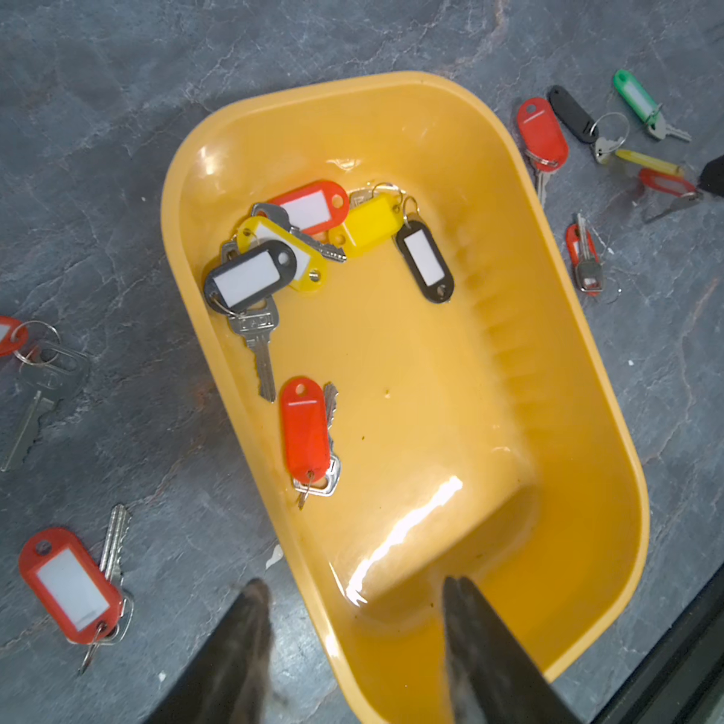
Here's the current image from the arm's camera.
Operator: Could you work out how far sideways the hand has to go to line up with the red-framed tag seen at (81,599)?
[A] right: 11.5 centimetres
[B] left: 11.5 centimetres
Robot: B
Operator: Does the robot need to move its hand up or down, as its camera sees things, to point at the yellow tag seen at (370,224)?
[A] down
[B] up
Robot: B
Operator: does the gripper need to shift right to line up with the black-tagged key seen at (572,114)
[A] No
[B] Yes
Robot: B
Operator: How far must I push the gripper forward so the fingertips line up with the black-tagged key seen at (572,114)?
[A] 42.6 centimetres
[B] 28.2 centimetres
Robot: B
Operator: Forward distance along the approach axis, fingertips to the red-framed tag seen at (81,599)?
[A] 16.0 centimetres
[B] 10.6 centimetres
[C] 4.7 centimetres
[D] 7.1 centimetres
Robot: C
